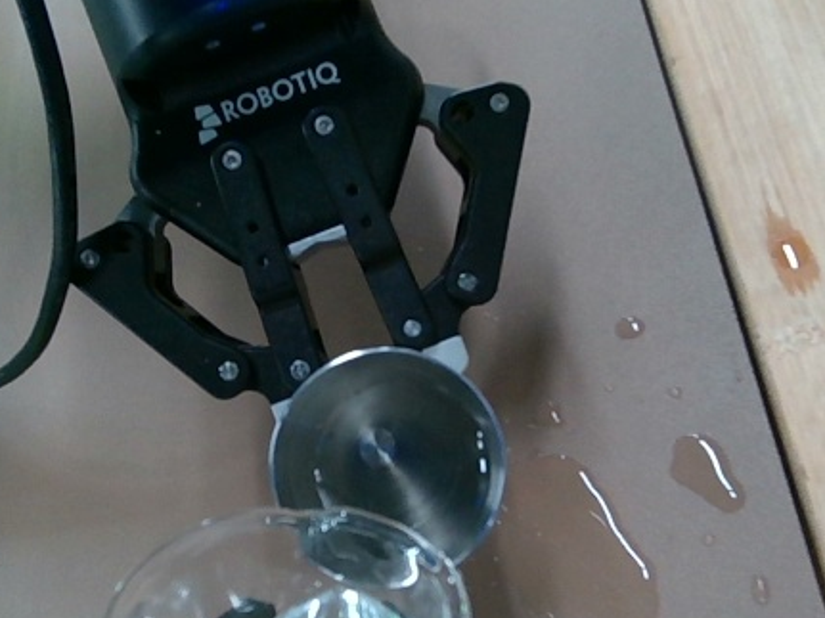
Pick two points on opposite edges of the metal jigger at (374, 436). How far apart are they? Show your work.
True span ≈ 4.5 cm
Opposite edges: (288, 408), (505, 479)
Span in the image = √((505 - 288)² + (479 - 408)²) = 228 px
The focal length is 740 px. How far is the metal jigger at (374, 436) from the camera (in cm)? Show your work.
Distance = focal length · true span / span in the image = 740 · 4.5 / 228 = 14.6 cm
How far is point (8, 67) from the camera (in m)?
0.513
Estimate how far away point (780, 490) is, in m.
0.225
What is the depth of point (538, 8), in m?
0.322
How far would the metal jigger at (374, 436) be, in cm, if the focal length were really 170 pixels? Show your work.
Distance = focal length · true span / span in the image = 170 · 4.5 / 228 = 3.4 cm
